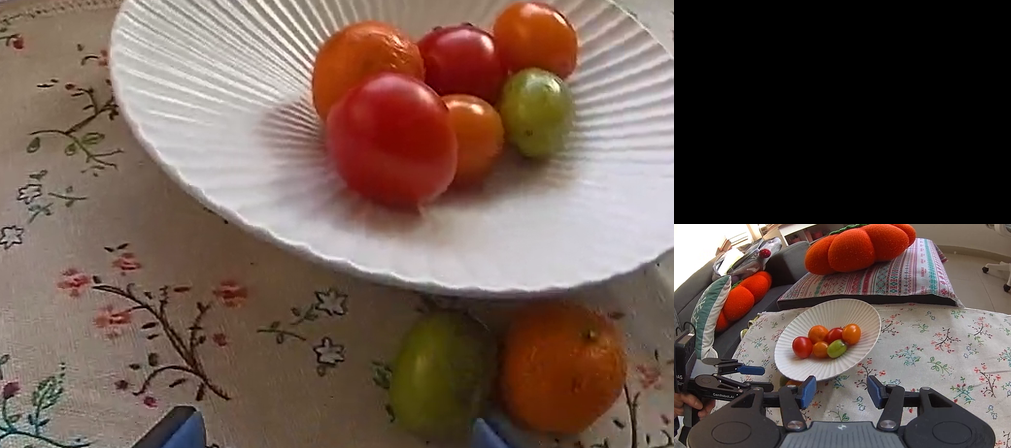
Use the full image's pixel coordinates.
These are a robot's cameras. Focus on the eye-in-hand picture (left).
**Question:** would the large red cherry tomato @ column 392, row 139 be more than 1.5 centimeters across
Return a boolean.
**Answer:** True

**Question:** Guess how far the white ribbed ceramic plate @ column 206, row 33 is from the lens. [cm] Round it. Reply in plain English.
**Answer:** Relative to the camera, the white ribbed ceramic plate @ column 206, row 33 sits at a depth of 25 centimeters.

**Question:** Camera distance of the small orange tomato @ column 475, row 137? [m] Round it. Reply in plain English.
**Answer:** The small orange tomato @ column 475, row 137 sits 0.23 meters from the camera.

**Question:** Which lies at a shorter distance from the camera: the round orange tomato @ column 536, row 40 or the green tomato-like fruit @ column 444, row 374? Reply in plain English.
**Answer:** Of the green tomato-like fruit @ column 444, row 374 and the round orange tomato @ column 536, row 40, the one nearer the lens is the green tomato-like fruit.

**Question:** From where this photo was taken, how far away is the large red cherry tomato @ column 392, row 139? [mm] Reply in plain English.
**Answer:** The large red cherry tomato @ column 392, row 139 appears at a camera distance of 199 millimeters.

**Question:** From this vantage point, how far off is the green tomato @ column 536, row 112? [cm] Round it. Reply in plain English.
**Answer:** The depth of the green tomato @ column 536, row 112 is 24 centimeters.

